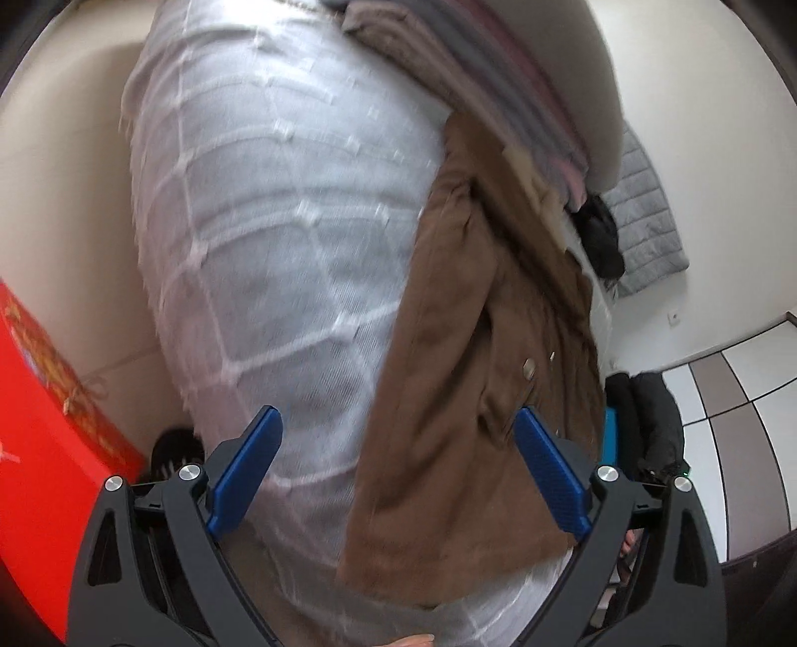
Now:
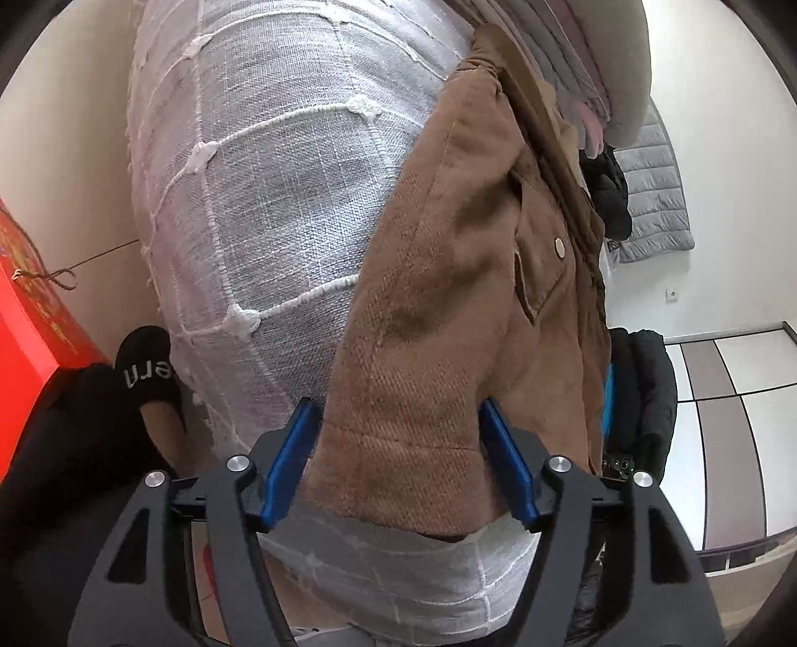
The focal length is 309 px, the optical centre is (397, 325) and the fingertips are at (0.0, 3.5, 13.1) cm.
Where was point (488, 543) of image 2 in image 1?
[474, 601]
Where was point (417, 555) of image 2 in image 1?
[420, 612]
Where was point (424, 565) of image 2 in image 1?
[426, 619]
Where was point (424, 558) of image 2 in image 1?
[424, 615]
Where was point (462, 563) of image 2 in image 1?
[453, 616]
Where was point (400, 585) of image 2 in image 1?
[412, 632]
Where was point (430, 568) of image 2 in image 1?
[430, 620]
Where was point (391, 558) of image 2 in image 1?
[403, 614]
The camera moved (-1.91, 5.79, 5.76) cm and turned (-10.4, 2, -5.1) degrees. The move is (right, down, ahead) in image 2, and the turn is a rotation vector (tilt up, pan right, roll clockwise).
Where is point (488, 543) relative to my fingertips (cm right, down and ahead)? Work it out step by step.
Match in image 1: (474, 601)
Lens distortion: significant, but it mostly cancels in the depth
With the camera's turn undone = (474, 601) rotated by (10.4, -2, 5.1) degrees = (434, 516)
Shift in x = 434 - 488 = -54 px
Pixels from centre = 434 - 397 = 37 px
Depth = (focal length × move right - pixels from centre × move ahead) / shift = (309 × (-1.91) - 37 × 5.76) / (-54) = (-590.19 - 213.12) / (-54) = -803.31 / (-54) = 14.9 cm
Right of the camera ≈ 5.6 cm
Down from the camera ≈ 13.4 cm
From the fingertips = (right, down, depth) - fingertips = (5.6, 13.4, 14.9) - (0.0, 3.5, 13.1) = (5.6, 9.9, 1.8) cm
Between the fingers? no
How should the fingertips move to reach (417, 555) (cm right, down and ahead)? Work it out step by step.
Match in image 1: (420, 612)
Lens distortion: too large to triangulate
Depth ≈ 13.5 cm
Right of the camera ≈ 1.1 cm
Down from the camera ≈ 12.6 cm
From the fingertips = (right, down, depth) - fingertips = (1.1, 12.6, 13.5) - (0.0, 3.5, 13.1) = (1.1, 9.1, 0.4) cm
Between the fingers? no
